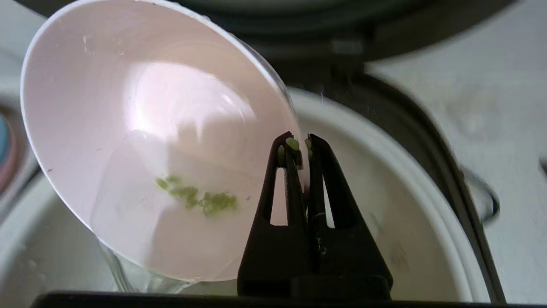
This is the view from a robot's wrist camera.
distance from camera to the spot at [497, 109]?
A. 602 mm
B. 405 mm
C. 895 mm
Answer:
B.
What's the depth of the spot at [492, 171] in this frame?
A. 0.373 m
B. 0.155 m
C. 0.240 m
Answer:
A.
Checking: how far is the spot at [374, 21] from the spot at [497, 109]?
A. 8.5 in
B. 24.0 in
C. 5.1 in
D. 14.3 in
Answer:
D.
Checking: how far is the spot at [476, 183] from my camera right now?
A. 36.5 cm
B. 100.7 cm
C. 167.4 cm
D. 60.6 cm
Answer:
A.
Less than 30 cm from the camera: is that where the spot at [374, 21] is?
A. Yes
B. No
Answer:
A.
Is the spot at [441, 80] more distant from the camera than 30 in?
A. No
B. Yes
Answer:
A.
